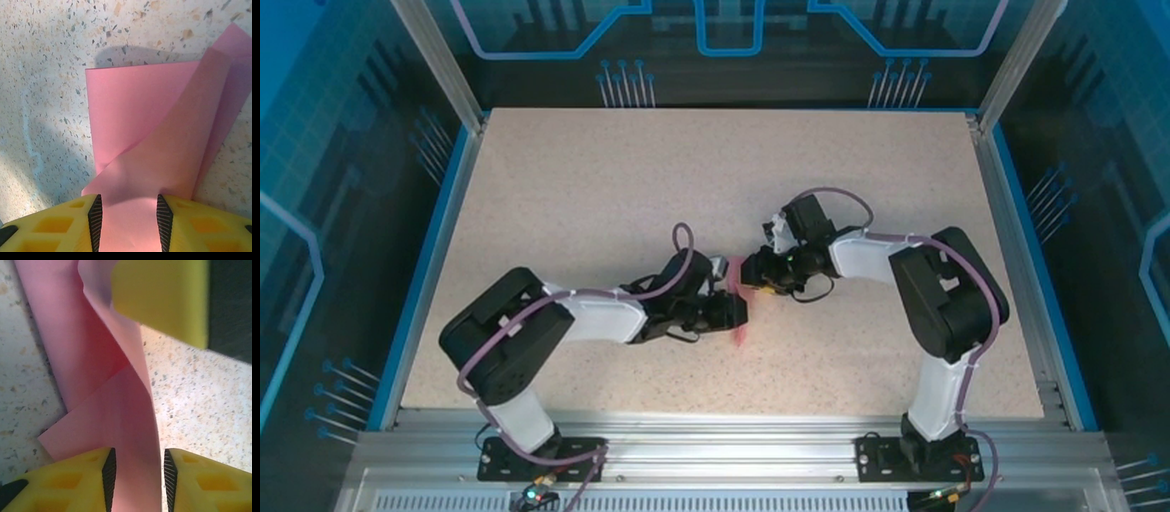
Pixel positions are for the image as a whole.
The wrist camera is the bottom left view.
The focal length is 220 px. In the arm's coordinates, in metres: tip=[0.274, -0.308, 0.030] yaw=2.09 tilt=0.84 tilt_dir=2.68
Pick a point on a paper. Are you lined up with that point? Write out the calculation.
Paper: at (93, 357)
Where the gripper would land if lowered straight down: (114, 446)
Gap right in the image ≈ -0.012 m
Gap up in the image ≈ 0.044 m
Image right, in the arm's axes = (cos(yaw), sin(yaw)) = (cos(2.09), sin(2.09)) = (-0.496, 0.868)
Image up, in the arm's axes = (-sin(yaw), cos(yaw)) = (-0.868, -0.496)
Move = gap right × image right + gap up × image up = -0.012 × (-0.496, 0.868) + 0.044 × (-0.868, -0.496) = (-0.032, -0.032) m
Target = tip + move = (0.274, -0.308) + (-0.032, -0.032) = (0.242, -0.340) m
Distance to move = √((-0.032)² + (-0.032)²) = 0.045 m
Lined up (within 0.02 m)? 0.045 ≥ 0.02, so no
